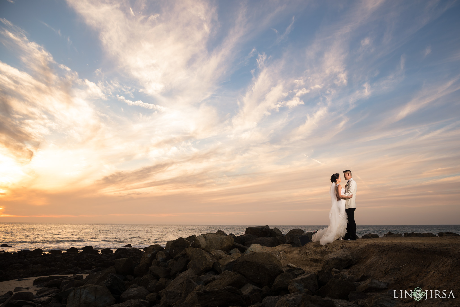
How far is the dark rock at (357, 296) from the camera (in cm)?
479.3
